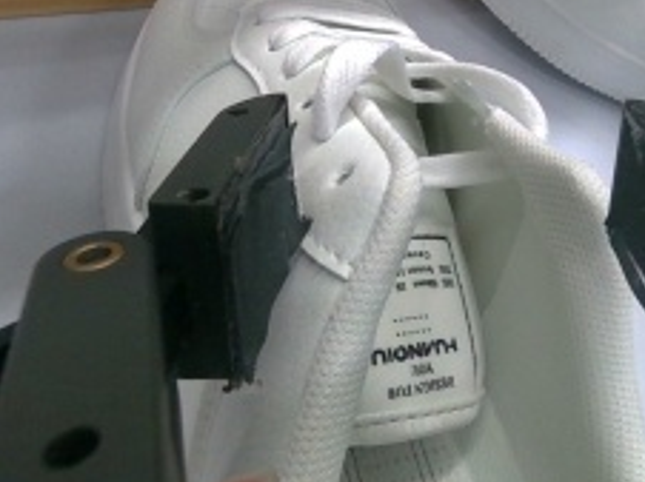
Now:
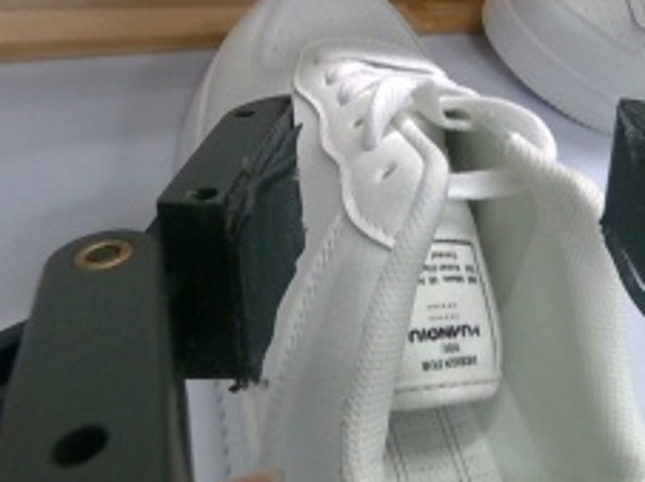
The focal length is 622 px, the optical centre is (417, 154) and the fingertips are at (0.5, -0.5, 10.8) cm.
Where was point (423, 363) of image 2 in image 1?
[389, 390]
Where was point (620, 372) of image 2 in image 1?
[621, 387]
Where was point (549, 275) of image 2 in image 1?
[538, 276]
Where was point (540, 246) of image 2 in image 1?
[528, 243]
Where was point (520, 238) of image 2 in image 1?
[505, 232]
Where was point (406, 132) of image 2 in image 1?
[367, 120]
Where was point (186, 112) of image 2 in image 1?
[116, 84]
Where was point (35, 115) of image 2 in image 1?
out of view
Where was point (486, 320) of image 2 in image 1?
[465, 331]
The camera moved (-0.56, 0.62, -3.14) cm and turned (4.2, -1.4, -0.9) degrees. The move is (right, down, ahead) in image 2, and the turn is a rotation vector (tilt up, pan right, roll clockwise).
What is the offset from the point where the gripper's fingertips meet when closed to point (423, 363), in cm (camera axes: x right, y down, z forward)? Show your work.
In image 1: (389, 390)
Lens distortion: small
With the camera's turn undone = (389, 390) rotated by (-4.2, 1.4, 0.9) degrees = (399, 443)
Disparity in y = 443 - 363 = 80 px
Pixels from centre = 443 - 154 = 289 px
Depth = (focal length * move down - pixels from centre * move ahead) / disparity = (622 * 0.62 - 289 * (-3.14)) / 80 = (385.64 - (-907.46)) / 80 = 1293.1 / 80 = 16.2 cm
Right of the camera = (x - centre x) * depth / focal length = (423 - 417) * 16.2 / 622 = 0.2 cm
Down from the camera = (y - centre y) * depth / focal length = (363 - 154) * 16.2 / 622 = 5.4 cm
From the fingertips = (right, down, depth) - fingertips = (0.2, 5.4, 16.2) - (0.5, -0.5, 10.8) = (-0.3, 5.9, 5.4) cm
Would closing now pinch that exact spot? no
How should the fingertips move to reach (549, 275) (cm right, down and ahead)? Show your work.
In image 1: (538, 276)
Lens distortion: small
With the camera's turn undone = (538, 276) rotated by (-4.2, 1.4, 0.9) degrees = (554, 327)
Disparity in y = 327 - 275 = 52 px
Pixels from centre = 327 - 154 = 173 px
Depth = (focal length * move down - pixels from centre * move ahead) / disparity = (622 * 0.62 - 173 * (-3.14)) / 52 = (385.64 - (-543.22)) / 52 = 928.86 / 52 = 17.9 cm
Right of the camera = (x - centre x) * depth / focal length = (549 - 417) * 17.9 / 622 = 3.8 cm
Down from the camera = (y - centre y) * depth / focal length = (275 - 154) * 17.9 / 622 = 3.5 cm
From the fingertips = (right, down, depth) - fingertips = (3.8, 3.5, 17.9) - (0.5, -0.5, 10.8) = (3.3, 4.0, 7.1) cm
Would closing now pinch that exact spot? no
